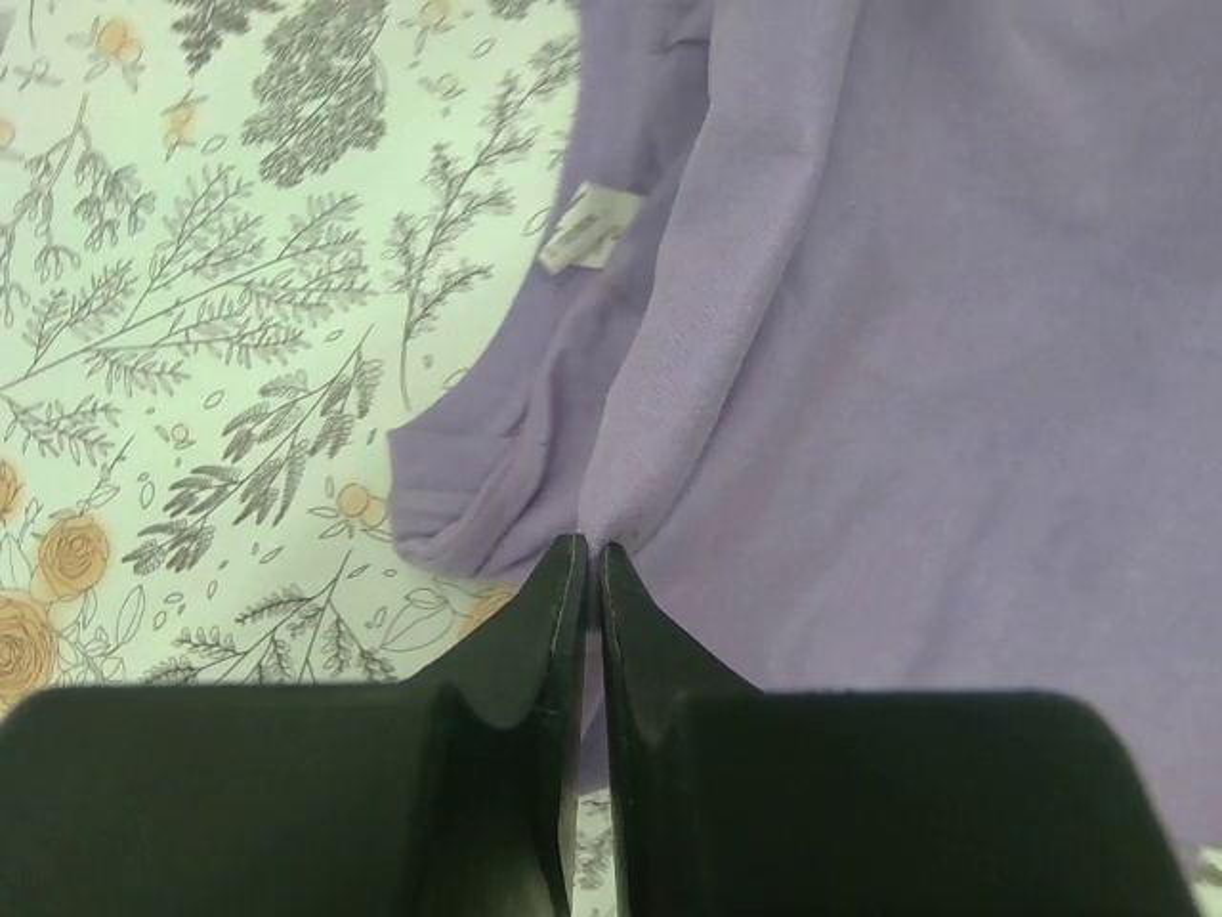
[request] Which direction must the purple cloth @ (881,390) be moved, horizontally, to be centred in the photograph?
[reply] Left.
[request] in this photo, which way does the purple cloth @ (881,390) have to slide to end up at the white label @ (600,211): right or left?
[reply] Left.
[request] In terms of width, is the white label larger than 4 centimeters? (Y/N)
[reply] N.
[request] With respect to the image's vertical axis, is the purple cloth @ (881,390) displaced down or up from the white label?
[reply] Down.
